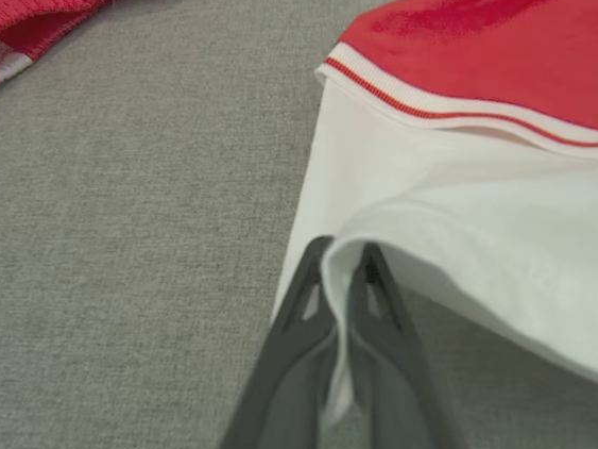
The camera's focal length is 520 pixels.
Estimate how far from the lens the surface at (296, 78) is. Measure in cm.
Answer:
~20.3 centimetres
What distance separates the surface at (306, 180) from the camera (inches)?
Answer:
~6.2 inches
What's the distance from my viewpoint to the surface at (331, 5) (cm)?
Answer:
~22.8 centimetres
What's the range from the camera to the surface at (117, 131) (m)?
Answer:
~0.206 metres
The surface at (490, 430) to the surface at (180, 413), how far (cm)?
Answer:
~7.9 centimetres
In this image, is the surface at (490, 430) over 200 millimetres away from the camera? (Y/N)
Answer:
N
